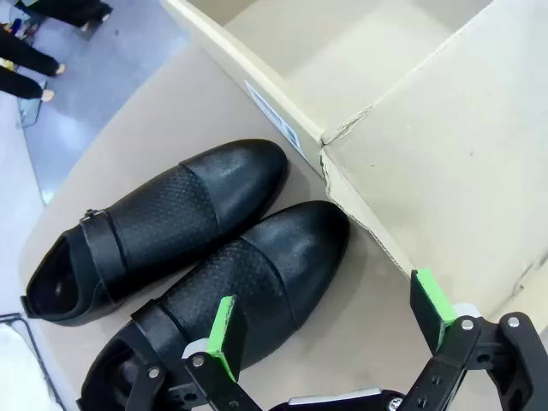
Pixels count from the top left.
Estimate depth: the box at (445, 154).
14.1 centimeters
Estimate depth: the surface at (50, 379).
147.1 centimeters
Estimate depth: the surface at (348, 257).
24.7 centimeters
Estimate depth: the surface at (168, 250).
21.9 centimeters
Estimate depth: the surface at (300, 208).
23.1 centimeters
Estimate depth: the surface at (104, 300).
20.9 centimeters
